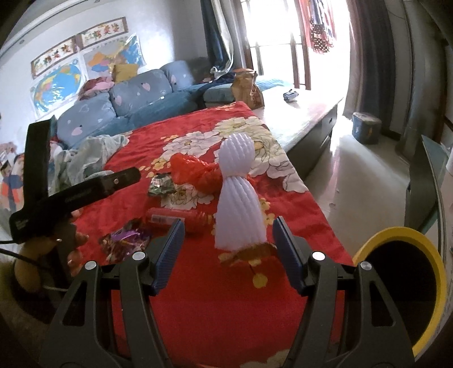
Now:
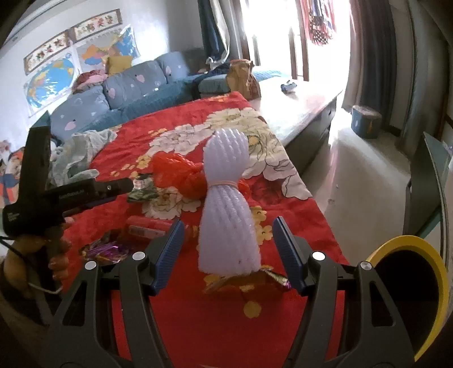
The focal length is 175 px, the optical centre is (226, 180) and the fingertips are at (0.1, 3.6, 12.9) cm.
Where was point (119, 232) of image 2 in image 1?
[140, 221]
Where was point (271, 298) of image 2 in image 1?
[276, 270]
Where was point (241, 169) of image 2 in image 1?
[249, 167]
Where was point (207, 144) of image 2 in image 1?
[221, 146]
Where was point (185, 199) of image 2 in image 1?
[200, 194]
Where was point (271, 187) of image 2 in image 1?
[274, 184]
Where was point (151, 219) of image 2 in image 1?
[170, 210]
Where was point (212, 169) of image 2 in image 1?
[226, 165]
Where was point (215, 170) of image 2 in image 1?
[228, 166]
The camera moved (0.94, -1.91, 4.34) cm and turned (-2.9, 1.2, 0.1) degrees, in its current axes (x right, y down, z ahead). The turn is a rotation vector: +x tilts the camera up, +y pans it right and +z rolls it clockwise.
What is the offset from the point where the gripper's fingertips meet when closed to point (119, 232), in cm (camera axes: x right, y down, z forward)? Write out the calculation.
Same point in image 1: (140, 221)
Lens distortion: too large to triangulate
Depth by eye ≈ 19.3 cm
Right of the camera ≈ -14.3 cm
Down from the camera ≈ 6.9 cm
Offset = (right, down, depth) − fingertips = (-14.3, 6.9, 19.3) − (0.1, 3.6, 12.9) = (-14.4, 3.3, 6.4) cm
Between the fingers? no
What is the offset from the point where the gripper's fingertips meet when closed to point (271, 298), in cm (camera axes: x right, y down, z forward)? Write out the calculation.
Same point in image 1: (276, 270)
Lens distortion: too large to triangulate
Depth by eye ≈ 13.2 cm
Right of the camera ≈ 4.1 cm
Down from the camera ≈ 11.0 cm
Offset = (right, down, depth) − fingertips = (4.1, 11.0, 13.2) − (0.1, 3.6, 12.9) = (4.0, 7.4, 0.3) cm
Between the fingers? no
